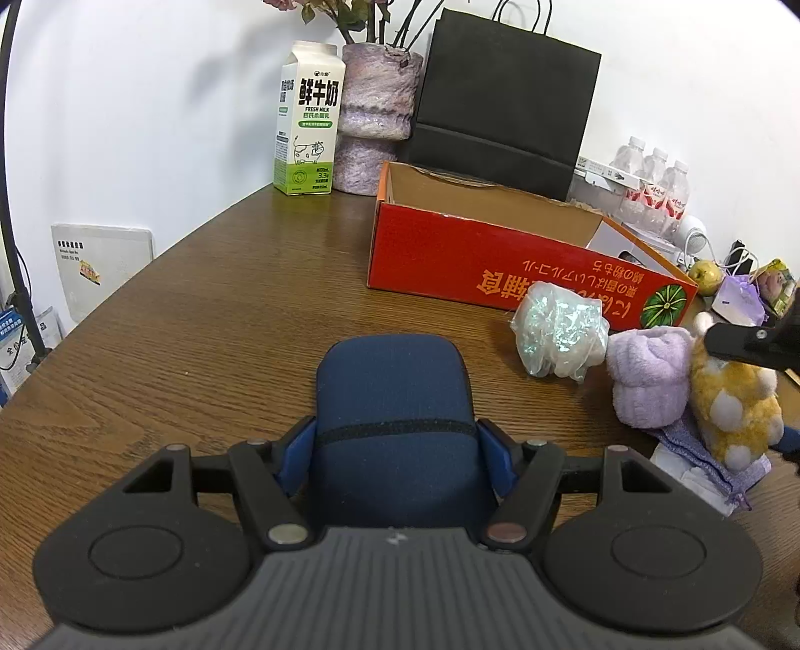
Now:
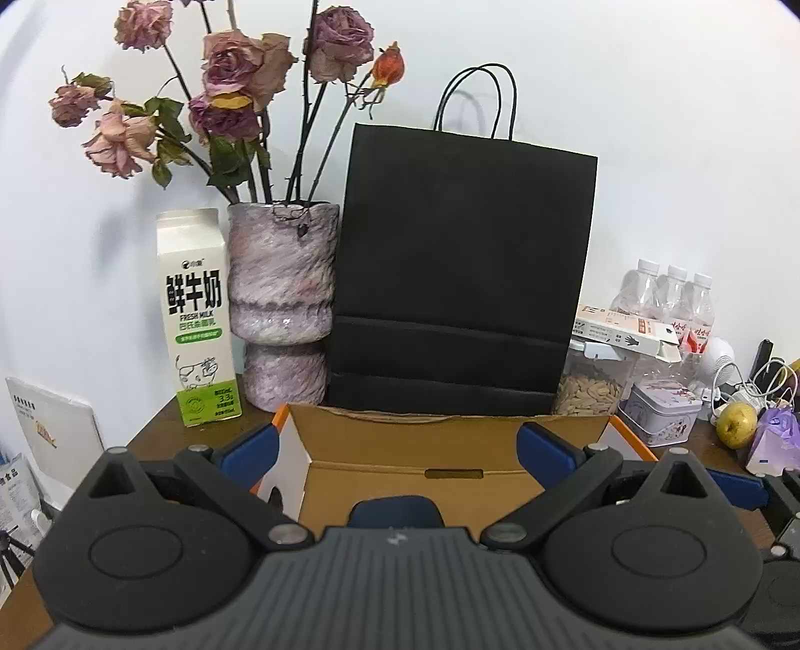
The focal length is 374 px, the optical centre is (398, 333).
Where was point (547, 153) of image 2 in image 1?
[567, 46]
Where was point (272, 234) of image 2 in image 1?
[381, 63]
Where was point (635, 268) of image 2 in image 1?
[627, 144]
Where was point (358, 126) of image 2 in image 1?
[445, 10]
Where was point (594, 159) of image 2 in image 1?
[598, 55]
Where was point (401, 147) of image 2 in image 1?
[473, 26]
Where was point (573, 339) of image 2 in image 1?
[577, 168]
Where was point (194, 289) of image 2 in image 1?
[319, 90]
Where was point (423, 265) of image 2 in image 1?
[480, 99]
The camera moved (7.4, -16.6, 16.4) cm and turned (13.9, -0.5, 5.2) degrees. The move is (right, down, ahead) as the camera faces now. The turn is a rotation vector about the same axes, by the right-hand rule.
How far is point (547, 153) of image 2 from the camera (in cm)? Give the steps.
Same point in image 1: (567, 46)
Lens distortion: too large to triangulate
Depth ≈ 31.4 cm
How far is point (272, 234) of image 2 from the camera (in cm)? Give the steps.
Same point in image 1: (381, 63)
Lens distortion: too large to triangulate
Depth ≈ 33.9 cm
